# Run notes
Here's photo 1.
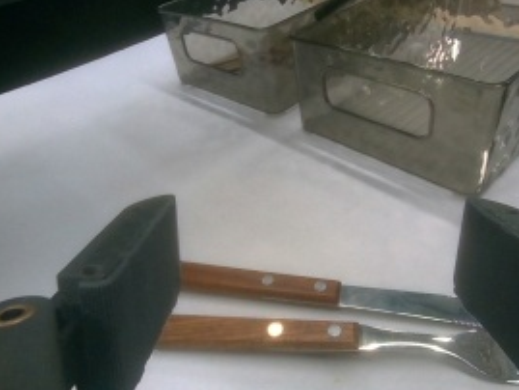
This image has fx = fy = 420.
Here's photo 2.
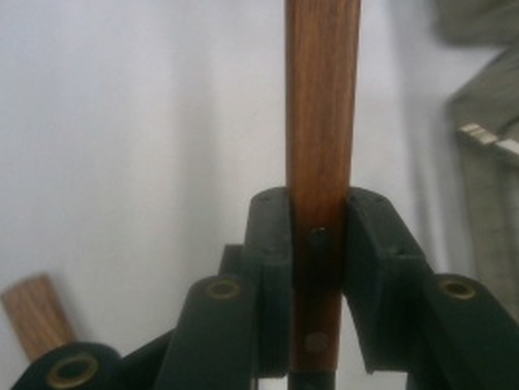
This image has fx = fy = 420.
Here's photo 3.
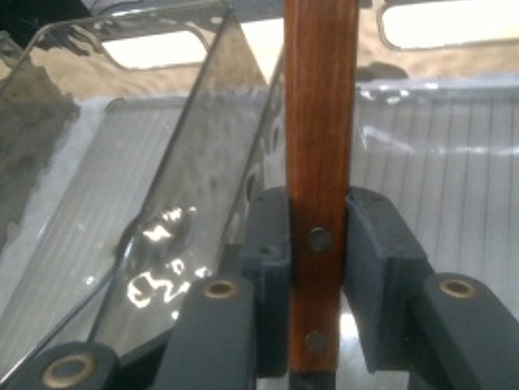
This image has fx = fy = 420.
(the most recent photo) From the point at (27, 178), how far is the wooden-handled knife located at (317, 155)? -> 0.277 m
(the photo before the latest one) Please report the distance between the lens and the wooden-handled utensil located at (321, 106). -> 0.081 m
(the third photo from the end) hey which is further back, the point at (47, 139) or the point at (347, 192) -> the point at (47, 139)
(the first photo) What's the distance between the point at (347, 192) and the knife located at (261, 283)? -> 0.096 m
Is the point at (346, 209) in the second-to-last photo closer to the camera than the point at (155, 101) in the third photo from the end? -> yep
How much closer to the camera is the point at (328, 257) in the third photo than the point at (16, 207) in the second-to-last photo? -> 0.083 m
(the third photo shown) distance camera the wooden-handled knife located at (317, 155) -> 0.083 m
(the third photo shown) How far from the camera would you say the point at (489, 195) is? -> 0.205 m
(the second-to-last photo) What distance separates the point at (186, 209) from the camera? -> 0.178 m
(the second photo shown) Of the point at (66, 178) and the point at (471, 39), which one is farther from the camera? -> the point at (471, 39)
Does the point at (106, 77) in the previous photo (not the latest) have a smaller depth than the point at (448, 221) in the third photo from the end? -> yep
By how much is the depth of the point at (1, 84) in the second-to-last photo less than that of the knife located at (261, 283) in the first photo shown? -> 0.034 m
